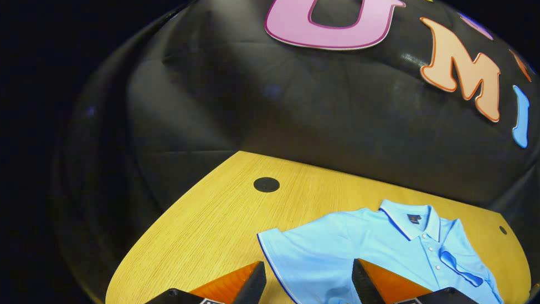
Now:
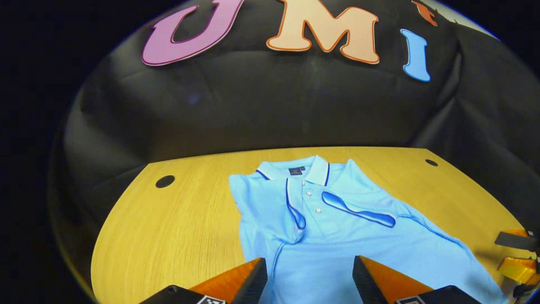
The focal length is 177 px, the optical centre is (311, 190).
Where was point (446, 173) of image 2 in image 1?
[510, 243]
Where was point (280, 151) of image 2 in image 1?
[390, 187]
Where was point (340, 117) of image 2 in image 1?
[453, 167]
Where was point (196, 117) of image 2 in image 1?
[322, 122]
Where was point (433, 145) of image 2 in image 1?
[505, 211]
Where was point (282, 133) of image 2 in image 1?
[402, 169]
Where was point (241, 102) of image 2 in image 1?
[378, 123]
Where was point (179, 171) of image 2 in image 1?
[284, 176]
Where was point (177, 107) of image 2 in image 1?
[301, 101]
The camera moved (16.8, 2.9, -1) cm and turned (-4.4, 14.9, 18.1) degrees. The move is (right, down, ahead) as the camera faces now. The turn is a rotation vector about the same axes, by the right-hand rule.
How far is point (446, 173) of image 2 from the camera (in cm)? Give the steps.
Match in image 1: (510, 243)
Lens distortion: too large to triangulate
Depth by eye ≈ 45.6 cm
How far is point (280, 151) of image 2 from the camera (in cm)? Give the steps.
Match in image 1: (390, 187)
Lens distortion: too large to triangulate
Depth by eye ≈ 47.1 cm
